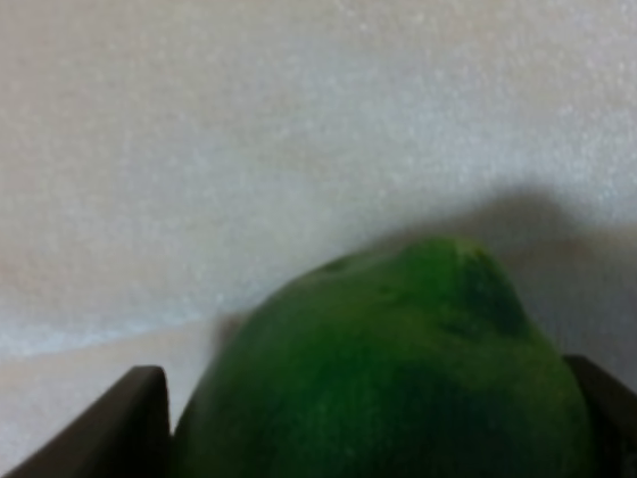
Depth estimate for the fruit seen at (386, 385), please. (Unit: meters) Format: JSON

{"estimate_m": 0.083}

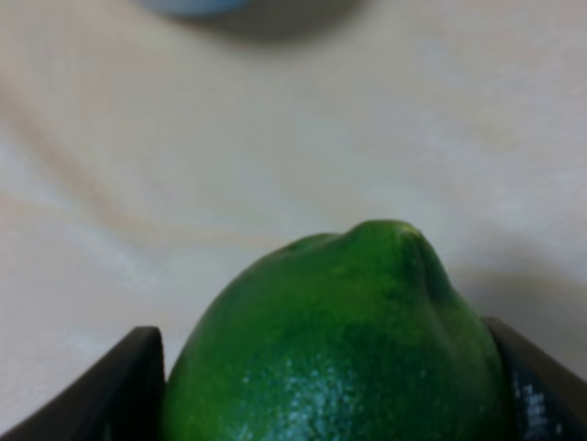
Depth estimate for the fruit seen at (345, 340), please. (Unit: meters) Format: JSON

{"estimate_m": 0.084}

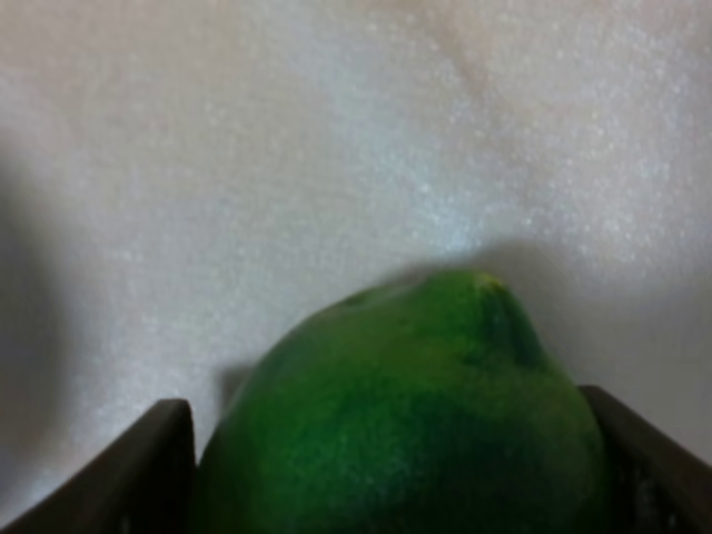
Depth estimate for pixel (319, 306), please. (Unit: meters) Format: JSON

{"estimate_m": 0.143}

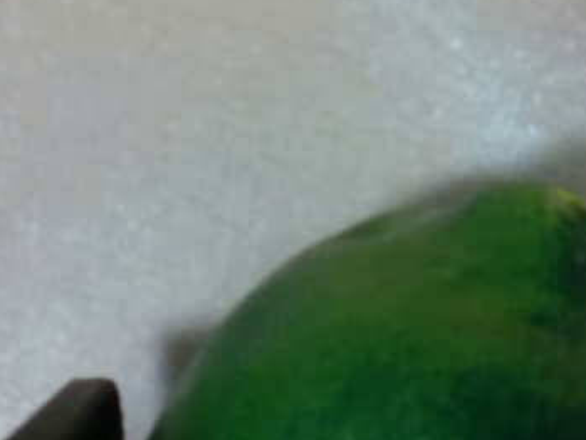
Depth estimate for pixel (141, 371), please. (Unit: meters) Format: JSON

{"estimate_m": 0.154}

